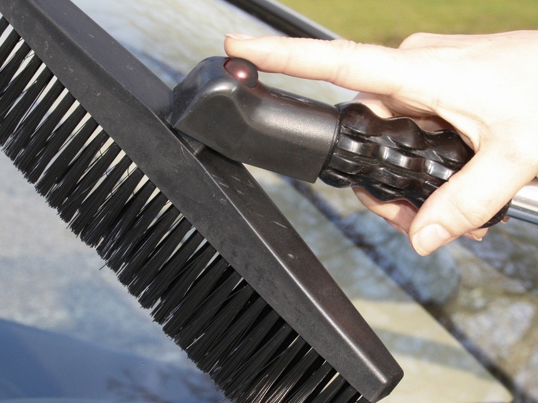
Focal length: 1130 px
Prompt: The black plastic handle grip at <313, 134> less wide than 0.02 m?
A) Yes
B) No
Response: B)

Prompt: Measure the ribbed hand grip at <394, 157> for me, longest side.
A) 0.081 m
B) 0.012 m
C) 0.023 m
D) 0.043 m
Response: A)

Prompt: open gripper how much for the ribbed hand grip at <394, 157>?
A) 0.038 m
B) 0.070 m
Response: A)

Prompt: Tell me how long the black plastic handle grip at <313, 134> is, end to end.
A) 0.154 m
B) 0.527 m
C) 0.285 m
D) 0.976 m
Response: A)

